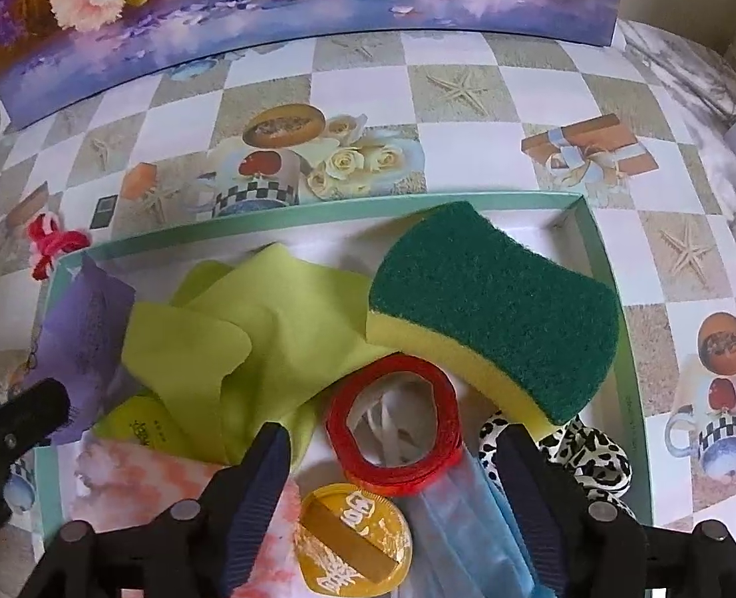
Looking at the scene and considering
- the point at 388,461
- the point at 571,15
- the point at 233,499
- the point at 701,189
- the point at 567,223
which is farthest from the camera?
the point at 571,15

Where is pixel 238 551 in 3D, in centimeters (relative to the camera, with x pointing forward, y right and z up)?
(6.9, -2.7, -5.1)

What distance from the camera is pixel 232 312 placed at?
0.539ft

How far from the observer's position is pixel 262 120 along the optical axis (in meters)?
0.245

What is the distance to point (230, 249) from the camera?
0.637 ft

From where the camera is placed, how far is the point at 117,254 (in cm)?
19.1

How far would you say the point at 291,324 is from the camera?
6.57 inches

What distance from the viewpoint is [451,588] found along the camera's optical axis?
4.52 inches

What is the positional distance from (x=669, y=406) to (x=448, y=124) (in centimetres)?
20.8

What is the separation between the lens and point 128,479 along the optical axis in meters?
0.130

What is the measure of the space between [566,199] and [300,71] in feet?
0.665

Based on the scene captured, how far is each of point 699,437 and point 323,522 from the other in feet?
0.664

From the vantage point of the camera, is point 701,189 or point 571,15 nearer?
point 701,189

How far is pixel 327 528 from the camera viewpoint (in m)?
0.144

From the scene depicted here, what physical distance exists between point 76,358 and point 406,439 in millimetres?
155

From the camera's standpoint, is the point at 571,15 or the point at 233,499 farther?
the point at 571,15

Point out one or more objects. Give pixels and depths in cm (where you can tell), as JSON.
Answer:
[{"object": "blue face mask", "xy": [462, 572], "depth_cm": 11.4}, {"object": "lime cloth", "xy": [249, 346], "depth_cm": 16.3}, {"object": "gold disc", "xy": [353, 542], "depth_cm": 13.9}, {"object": "green-and-yellow sponge", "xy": [496, 306], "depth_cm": 14.7}, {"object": "teal-rimmed box", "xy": [629, 385], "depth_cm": 15.1}, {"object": "leopard-print band", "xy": [589, 452]}]

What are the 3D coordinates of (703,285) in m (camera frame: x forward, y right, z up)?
(0.190, 0.206, 0.012)
